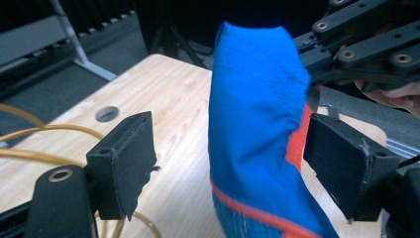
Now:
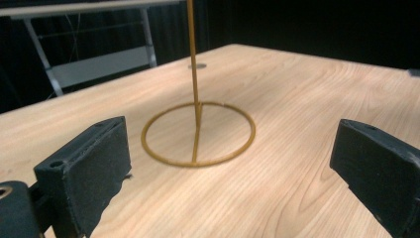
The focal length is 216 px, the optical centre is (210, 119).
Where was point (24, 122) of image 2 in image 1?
out of view
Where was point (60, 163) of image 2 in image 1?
on the gripper
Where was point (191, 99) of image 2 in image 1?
hidden
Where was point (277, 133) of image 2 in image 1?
out of view
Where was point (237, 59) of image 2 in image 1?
[156, 95]
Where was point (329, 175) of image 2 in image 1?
out of view
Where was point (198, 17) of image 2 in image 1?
out of view
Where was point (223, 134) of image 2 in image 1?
out of view
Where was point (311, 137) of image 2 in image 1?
out of view
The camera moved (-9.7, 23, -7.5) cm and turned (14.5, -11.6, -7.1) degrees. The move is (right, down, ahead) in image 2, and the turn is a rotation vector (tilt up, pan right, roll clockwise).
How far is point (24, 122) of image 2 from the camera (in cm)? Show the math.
Same point in image 1: out of view, so can't triangulate
Estimated depth ≈ 35.7 cm
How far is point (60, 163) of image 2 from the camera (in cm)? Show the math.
Same point in image 1: it moves with the camera, so can't triangulate
Estimated depth ≈ 5.8 cm
